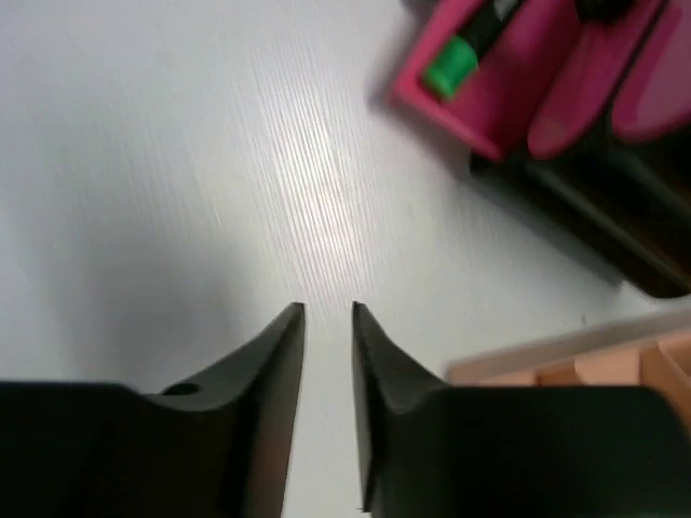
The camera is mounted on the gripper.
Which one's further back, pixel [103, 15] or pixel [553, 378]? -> Pixel [553, 378]
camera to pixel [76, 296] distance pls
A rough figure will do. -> Approximately 26 centimeters
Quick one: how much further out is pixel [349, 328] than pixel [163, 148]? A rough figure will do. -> Approximately 4 centimeters
